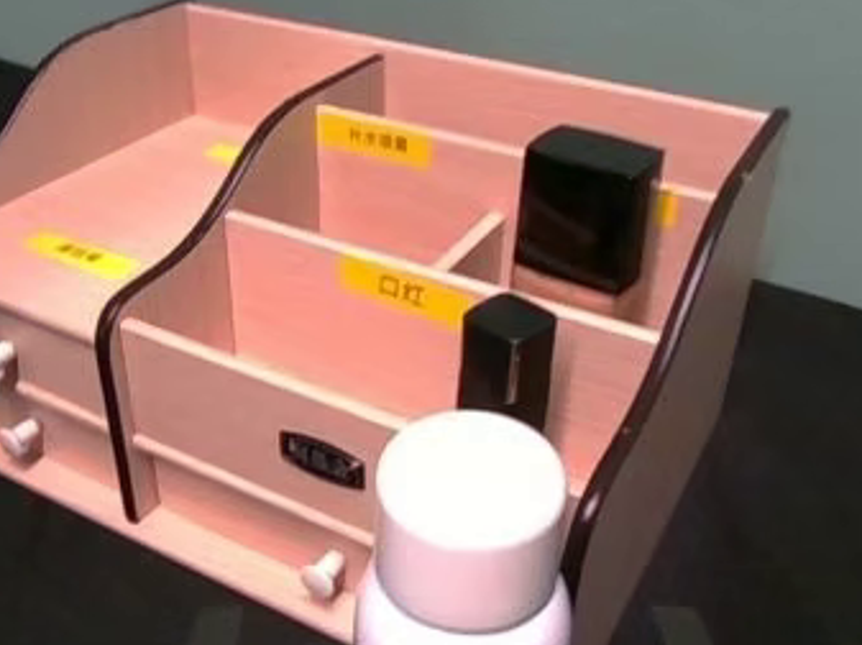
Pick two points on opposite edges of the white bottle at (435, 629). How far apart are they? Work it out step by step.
Physical size: about 4.1 cm
Edge pixels: (356, 629), (569, 629)
Apparent size = 569 - 356 = 213 px
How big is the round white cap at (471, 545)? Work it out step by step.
Physical size: about 4.1 cm
Edge pixels: (471, 410), (471, 630)
Apparent size = 630 - 410 = 220 px
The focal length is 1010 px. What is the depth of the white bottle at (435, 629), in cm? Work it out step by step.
Depth = focal length * physical size / apparent size = 1010 * 4.1 / 213 = 19.4 cm
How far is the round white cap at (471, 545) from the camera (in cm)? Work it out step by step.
Depth = focal length * physical size / apparent size = 1010 * 4.1 / 220 = 18.8 cm
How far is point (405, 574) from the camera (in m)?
0.181
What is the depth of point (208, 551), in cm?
35.4
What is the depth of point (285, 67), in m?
0.455
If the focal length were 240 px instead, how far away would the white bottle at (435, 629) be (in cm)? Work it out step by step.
Depth = focal length * physical size / apparent size = 240 * 4.1 / 213 = 4.6 cm
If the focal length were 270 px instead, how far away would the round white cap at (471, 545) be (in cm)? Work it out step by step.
Depth = focal length * physical size / apparent size = 270 * 4.1 / 220 = 5.0 cm
